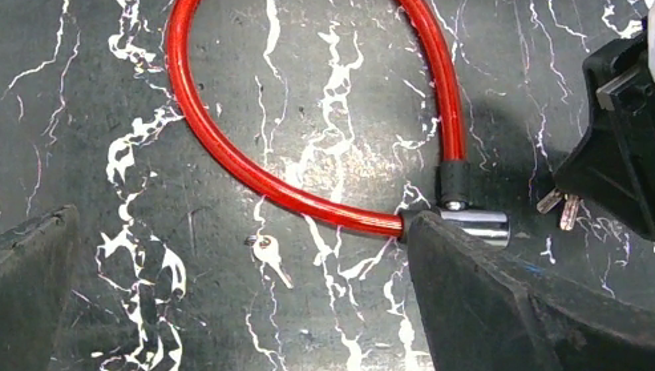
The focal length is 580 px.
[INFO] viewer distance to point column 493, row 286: 10 cm
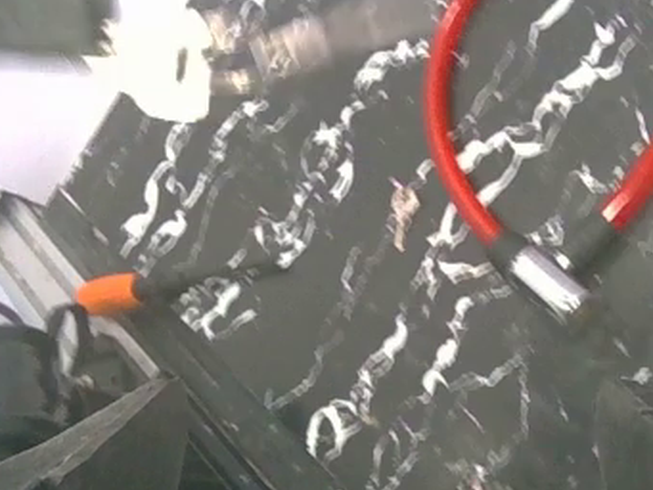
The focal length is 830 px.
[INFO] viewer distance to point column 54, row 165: 75 cm
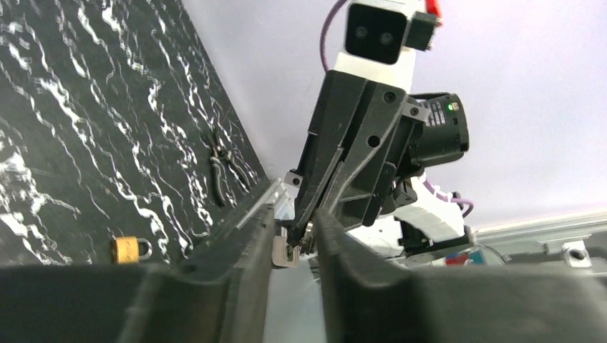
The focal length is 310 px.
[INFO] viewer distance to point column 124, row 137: 49 cm
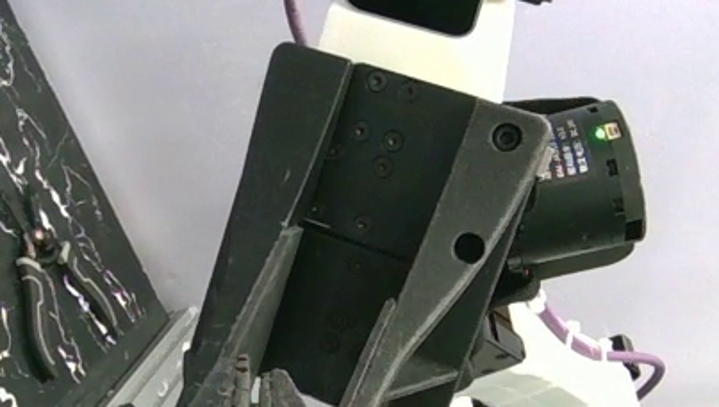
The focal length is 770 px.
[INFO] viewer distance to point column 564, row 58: 71 cm
